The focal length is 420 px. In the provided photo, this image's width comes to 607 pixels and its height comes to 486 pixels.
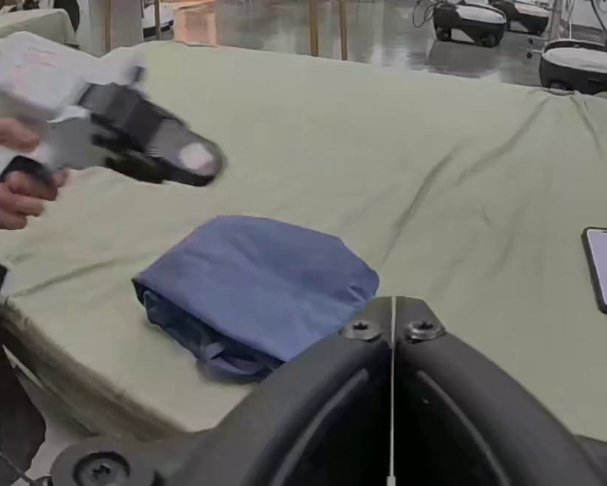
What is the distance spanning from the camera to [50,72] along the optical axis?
282 mm

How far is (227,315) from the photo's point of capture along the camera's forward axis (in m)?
0.39

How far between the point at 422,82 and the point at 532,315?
83.6cm

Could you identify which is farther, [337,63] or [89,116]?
[337,63]

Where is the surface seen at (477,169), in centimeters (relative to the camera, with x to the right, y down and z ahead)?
(29.1, -11.6, 65.6)

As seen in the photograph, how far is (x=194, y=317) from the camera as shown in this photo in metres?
0.40

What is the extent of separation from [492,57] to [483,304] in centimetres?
337.7

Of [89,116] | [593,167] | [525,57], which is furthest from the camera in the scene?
[525,57]

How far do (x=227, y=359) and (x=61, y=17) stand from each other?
2389mm

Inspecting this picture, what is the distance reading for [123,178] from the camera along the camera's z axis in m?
0.66

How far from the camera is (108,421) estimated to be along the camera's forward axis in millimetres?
406

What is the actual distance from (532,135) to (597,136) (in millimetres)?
168

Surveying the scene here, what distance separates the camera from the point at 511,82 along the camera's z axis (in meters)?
2.52

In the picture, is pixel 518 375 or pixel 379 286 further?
pixel 379 286

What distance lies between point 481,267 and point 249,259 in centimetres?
26.8

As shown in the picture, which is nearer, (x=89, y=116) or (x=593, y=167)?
(x=89, y=116)

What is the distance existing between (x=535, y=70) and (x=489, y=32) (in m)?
0.78

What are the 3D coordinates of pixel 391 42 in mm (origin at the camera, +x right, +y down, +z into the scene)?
(787, -1841, 3527)

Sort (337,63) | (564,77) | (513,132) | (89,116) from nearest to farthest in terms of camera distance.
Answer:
1. (89,116)
2. (513,132)
3. (337,63)
4. (564,77)

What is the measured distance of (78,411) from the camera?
1.434 feet

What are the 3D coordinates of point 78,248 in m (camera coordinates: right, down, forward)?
(-0.296, 0.024, 0.520)

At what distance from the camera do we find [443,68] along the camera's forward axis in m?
2.85

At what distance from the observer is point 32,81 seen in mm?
273
